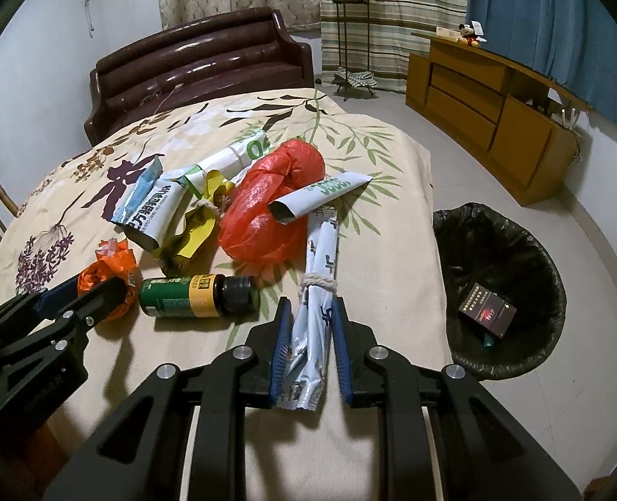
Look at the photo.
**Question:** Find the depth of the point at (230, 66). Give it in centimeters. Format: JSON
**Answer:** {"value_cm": 169.7}

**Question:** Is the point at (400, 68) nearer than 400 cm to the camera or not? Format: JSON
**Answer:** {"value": true}

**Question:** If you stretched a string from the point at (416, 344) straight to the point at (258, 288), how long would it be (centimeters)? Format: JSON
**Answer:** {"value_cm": 9.0}

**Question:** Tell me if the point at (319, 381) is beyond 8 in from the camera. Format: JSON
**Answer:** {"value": false}

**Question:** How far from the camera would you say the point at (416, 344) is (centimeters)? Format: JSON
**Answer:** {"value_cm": 11.3}

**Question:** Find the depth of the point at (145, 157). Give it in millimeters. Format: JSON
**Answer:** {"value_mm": 269}

